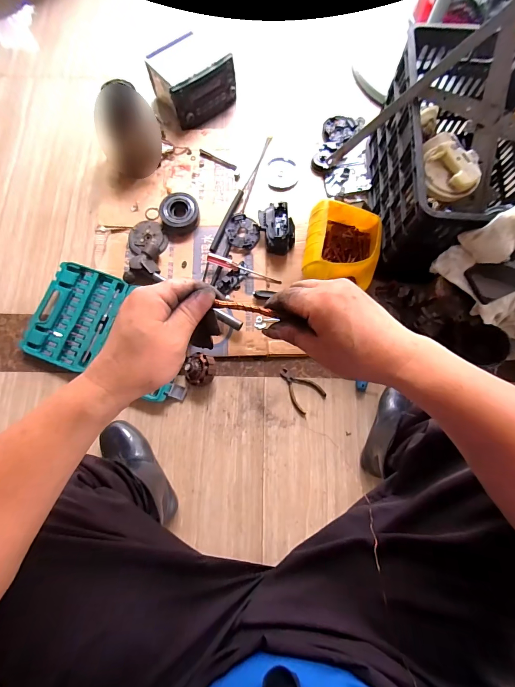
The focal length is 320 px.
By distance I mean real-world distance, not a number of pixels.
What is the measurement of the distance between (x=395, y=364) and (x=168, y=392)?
61.1 centimetres

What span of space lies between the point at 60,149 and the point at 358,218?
3.073 ft

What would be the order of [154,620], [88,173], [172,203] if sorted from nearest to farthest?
[154,620], [172,203], [88,173]

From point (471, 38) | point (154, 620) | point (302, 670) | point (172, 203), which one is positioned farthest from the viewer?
point (172, 203)

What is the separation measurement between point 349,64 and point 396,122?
1.677ft

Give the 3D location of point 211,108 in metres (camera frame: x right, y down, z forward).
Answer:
(-0.138, -0.710, 0.972)

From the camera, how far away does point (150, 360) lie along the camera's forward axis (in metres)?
0.248

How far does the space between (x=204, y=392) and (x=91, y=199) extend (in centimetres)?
67.0

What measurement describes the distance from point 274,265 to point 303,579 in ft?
2.230

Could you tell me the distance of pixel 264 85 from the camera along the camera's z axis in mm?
1078

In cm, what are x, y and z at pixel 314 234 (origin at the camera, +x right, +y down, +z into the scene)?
(13.6, -25.9, 76.4)

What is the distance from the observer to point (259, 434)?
2.517 ft

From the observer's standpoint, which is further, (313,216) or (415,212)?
(313,216)

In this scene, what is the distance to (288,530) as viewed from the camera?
716 mm

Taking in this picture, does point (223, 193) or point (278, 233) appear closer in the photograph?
point (278, 233)

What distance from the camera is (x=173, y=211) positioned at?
88.1cm

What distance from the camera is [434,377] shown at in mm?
241

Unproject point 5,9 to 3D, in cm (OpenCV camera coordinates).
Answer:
(-109.8, -145.8, 140.5)

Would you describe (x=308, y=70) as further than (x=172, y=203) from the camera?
Yes

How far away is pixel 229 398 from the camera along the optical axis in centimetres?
78.8

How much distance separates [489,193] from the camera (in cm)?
85.8

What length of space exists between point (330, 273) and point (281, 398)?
320 mm

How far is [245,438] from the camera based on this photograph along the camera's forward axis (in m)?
0.765
